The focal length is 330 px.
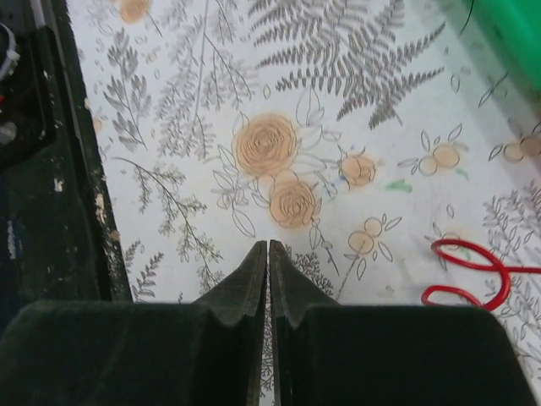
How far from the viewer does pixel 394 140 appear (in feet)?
0.58

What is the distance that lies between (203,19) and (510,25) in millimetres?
189

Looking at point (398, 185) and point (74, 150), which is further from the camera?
point (74, 150)

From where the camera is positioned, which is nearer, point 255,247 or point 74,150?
point 255,247

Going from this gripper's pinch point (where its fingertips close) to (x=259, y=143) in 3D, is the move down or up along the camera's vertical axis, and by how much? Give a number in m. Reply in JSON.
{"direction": "up", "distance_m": 0.057}

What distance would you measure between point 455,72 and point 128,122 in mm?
211

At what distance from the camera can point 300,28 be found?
0.21m

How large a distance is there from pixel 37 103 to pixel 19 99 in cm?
2.4

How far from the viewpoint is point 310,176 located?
186 mm

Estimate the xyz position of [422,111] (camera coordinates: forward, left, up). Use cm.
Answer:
(17.5, -8.0, 5.1)

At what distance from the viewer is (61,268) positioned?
23.1cm

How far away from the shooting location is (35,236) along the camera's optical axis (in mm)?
245

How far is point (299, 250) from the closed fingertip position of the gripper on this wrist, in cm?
3.4

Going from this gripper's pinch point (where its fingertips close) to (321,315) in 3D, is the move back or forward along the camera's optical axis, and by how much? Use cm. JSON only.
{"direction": "back", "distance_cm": 11.5}

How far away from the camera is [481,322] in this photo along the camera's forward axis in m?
0.03

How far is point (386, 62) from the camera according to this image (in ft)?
0.61

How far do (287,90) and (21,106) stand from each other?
23.3 centimetres

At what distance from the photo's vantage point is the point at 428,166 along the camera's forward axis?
0.550 ft

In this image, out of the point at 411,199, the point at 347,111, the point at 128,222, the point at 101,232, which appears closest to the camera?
the point at 411,199

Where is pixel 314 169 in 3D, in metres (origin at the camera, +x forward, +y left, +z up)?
(0.186, -0.025, 0.021)

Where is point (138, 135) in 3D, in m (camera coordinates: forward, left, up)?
(0.232, 0.093, 0.050)

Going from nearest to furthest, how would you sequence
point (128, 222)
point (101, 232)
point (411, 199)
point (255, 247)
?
1. point (255, 247)
2. point (411, 199)
3. point (128, 222)
4. point (101, 232)

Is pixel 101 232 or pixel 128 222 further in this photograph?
pixel 101 232

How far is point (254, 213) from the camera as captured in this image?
19.1cm

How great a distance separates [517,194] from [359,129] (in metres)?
0.08

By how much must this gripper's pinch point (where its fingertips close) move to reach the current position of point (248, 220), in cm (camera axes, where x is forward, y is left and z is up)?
(4.3, 1.2, 1.1)
